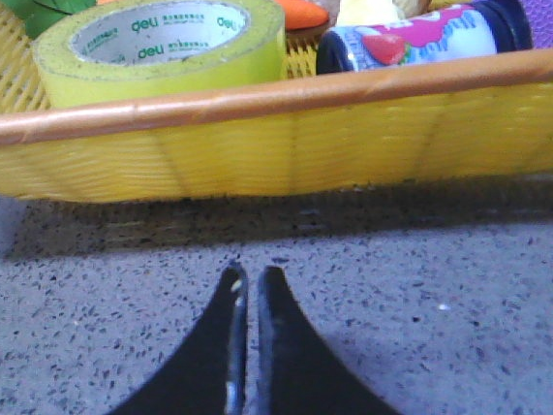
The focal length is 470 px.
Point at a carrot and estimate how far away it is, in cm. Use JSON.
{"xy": [304, 15], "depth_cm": 29.6}
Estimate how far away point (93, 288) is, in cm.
17.3
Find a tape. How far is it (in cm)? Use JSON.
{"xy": [183, 41], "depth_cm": 25.6}
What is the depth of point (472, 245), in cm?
17.1
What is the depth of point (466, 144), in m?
0.16
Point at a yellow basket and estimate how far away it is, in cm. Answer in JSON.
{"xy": [299, 134], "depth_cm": 14.6}
